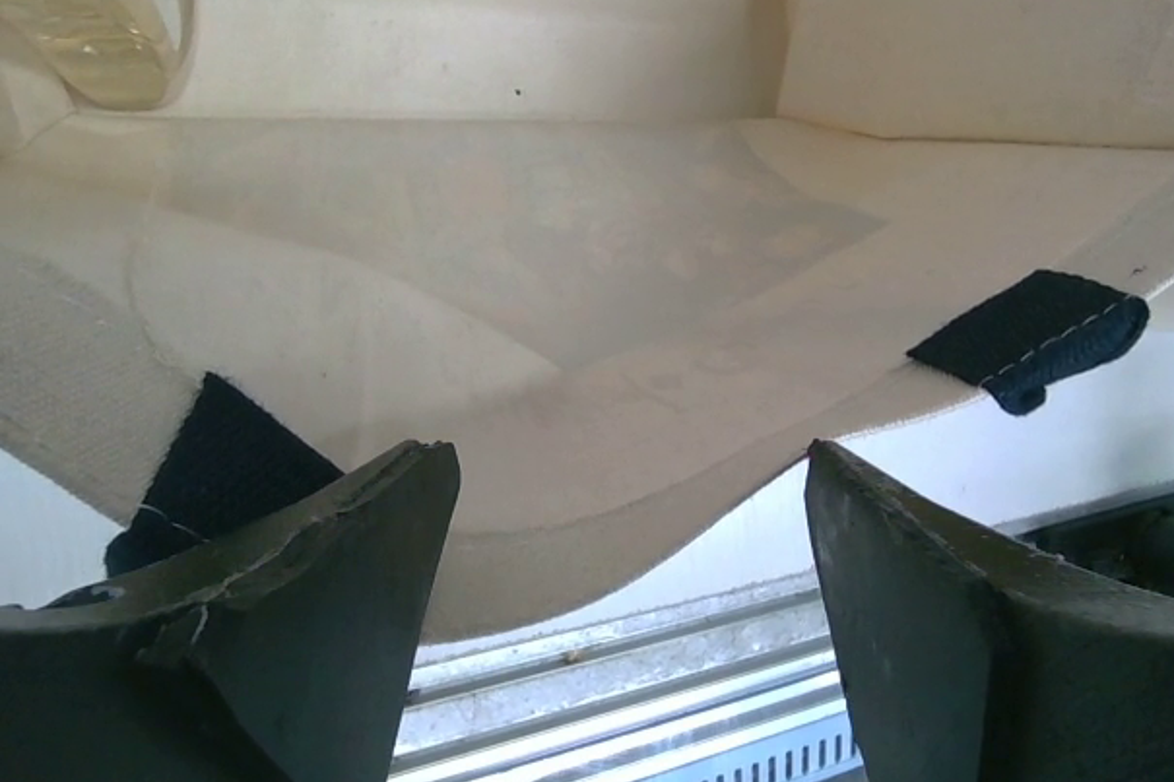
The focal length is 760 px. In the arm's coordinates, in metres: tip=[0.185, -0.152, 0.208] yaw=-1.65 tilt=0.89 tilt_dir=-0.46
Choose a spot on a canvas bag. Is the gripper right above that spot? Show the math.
Canvas bag: pixel (786, 185)
Going straight down, the gripper lands at: (571, 432)
Offset right in the picture ≈ 0.120 m
Offset up in the picture ≈ 0.077 m
Picture right, in the arm's axes = (cos(yaw), sin(yaw)) = (cos(-1.65), sin(-1.65)) = (-0.079, -0.997)
Picture up, in the arm's axes = (-sin(yaw), cos(yaw)) = (0.997, -0.079)
Move = offset right · picture right + offset up · picture up = 0.120 · (-0.079, -0.997) + 0.077 · (0.997, -0.079) = (0.067, -0.126) m
Target = tip + move = (0.185, -0.152) + (0.067, -0.126) = (0.252, -0.278) m
Distance to move = √(0.067² + (-0.126)²) = 0.143 m
Lined up (within 0.02 m)? 0.143 ≥ 0.02, so no
